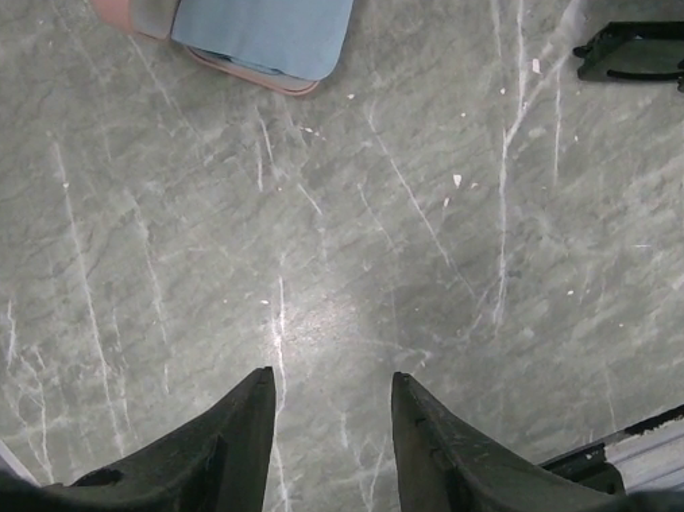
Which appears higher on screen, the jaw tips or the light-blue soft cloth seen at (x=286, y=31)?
The light-blue soft cloth seen at (x=286, y=31)

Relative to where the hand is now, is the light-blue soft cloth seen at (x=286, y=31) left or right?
Left

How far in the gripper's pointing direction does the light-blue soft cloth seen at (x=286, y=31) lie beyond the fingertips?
180 millimetres

